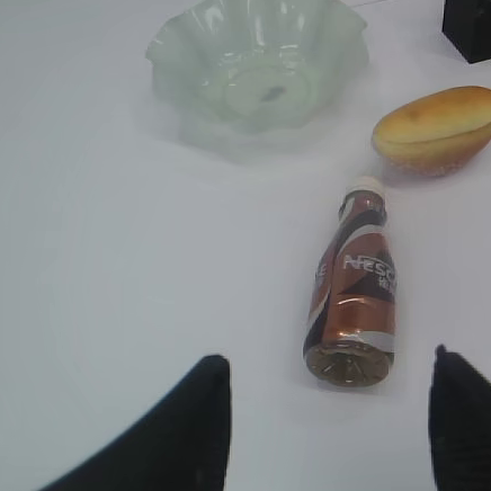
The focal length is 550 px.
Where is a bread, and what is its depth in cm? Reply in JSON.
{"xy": [437, 131], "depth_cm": 44.4}
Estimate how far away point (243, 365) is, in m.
0.384
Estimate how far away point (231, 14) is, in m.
0.595
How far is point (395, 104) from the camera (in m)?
0.552
